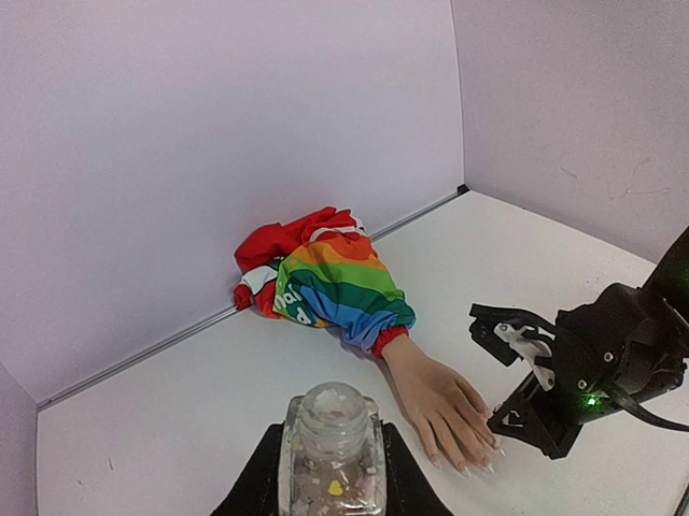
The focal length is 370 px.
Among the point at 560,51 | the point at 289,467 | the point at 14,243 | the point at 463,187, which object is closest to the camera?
the point at 289,467

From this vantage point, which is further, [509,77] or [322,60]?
[509,77]

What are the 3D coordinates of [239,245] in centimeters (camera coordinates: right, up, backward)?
(-17.7, 1.1, -66.3)

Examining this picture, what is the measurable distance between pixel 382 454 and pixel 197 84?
0.58 metres

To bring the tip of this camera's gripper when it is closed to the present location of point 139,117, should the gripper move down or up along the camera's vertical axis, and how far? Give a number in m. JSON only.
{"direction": "up", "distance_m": 0.256}

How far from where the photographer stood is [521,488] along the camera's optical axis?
301mm

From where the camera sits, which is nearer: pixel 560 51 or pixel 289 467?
pixel 289 467

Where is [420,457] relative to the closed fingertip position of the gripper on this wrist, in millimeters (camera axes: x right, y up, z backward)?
(97, -183, -272)

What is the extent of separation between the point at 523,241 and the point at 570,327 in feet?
1.78

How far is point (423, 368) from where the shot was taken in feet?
1.43

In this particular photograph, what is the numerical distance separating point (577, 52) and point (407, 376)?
666 mm

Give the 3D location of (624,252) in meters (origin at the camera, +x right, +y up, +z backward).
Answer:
(0.581, -0.001, -0.578)

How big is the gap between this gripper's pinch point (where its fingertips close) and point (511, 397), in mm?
260

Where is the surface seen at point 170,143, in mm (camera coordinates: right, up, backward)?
(-261, 171, -524)

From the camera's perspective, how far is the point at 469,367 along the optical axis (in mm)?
461

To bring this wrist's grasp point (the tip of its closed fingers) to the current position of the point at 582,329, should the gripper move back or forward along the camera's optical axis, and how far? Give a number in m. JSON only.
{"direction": "forward", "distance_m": 0.091}

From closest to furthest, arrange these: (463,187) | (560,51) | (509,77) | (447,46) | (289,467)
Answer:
(289,467) < (560,51) < (509,77) < (447,46) < (463,187)

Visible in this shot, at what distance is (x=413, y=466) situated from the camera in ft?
0.24

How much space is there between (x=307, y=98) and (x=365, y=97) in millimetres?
133

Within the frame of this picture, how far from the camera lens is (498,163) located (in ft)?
2.73

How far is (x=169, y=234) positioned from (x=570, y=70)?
2.678ft

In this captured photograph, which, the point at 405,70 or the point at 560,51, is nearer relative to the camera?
the point at 560,51

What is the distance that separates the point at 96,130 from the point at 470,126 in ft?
2.70

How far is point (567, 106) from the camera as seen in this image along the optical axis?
60.5 cm

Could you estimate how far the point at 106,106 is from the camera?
0.44m

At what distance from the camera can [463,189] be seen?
0.96m

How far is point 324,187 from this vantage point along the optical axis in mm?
720
